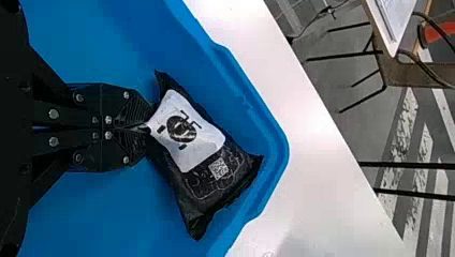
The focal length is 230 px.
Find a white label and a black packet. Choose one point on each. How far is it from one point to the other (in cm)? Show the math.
White label: pixel (190, 137), depth ~ 18.9 cm
Black packet: pixel (209, 184), depth ~ 19.2 cm
Gap in the image plane ~ 4.2 cm
Depth gap = 19.2 - 18.9 = 0.3 cm
Distance = sqrt(gap in the image plane**2 + depth gap**2) = sqrt(4.2**2 + 0.3**2) = 4.2 cm
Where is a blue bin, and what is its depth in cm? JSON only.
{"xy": [106, 214], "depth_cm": 18.4}
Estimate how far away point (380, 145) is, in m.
2.341
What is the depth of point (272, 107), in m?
0.322
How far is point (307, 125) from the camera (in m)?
0.368
